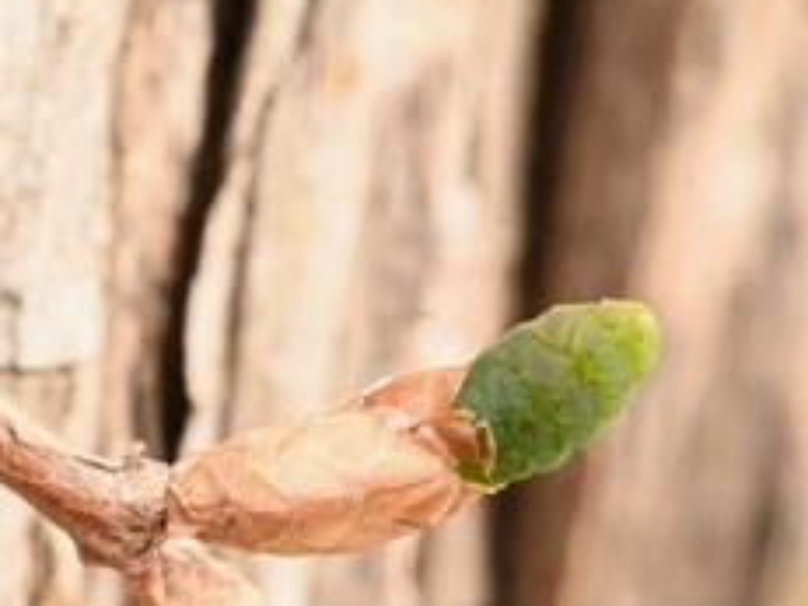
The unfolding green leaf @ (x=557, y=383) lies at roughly 0.12 m from the camera.
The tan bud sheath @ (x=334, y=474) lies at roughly 0.12 m from the camera.
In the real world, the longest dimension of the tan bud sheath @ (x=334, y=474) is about 0.01 m.
